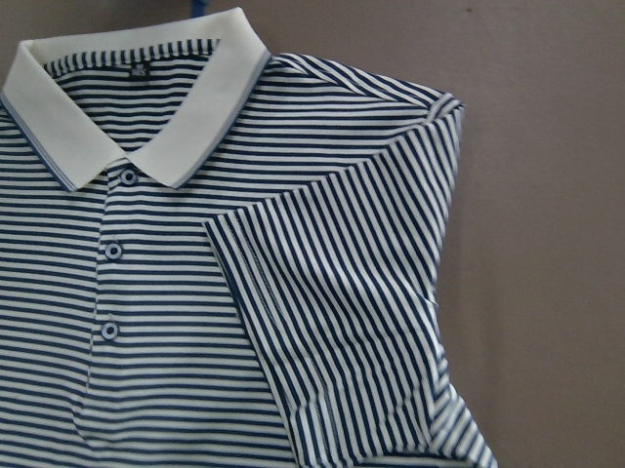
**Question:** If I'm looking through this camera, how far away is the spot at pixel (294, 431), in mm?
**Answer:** approximately 273mm

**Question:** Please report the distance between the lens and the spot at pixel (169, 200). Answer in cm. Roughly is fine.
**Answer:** approximately 31cm

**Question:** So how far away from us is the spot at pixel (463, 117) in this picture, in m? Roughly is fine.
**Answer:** approximately 0.31m

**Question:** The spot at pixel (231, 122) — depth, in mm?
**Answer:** approximately 317mm

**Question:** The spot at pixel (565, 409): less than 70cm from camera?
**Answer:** yes

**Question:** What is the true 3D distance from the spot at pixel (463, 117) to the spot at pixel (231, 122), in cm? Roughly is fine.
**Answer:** approximately 16cm

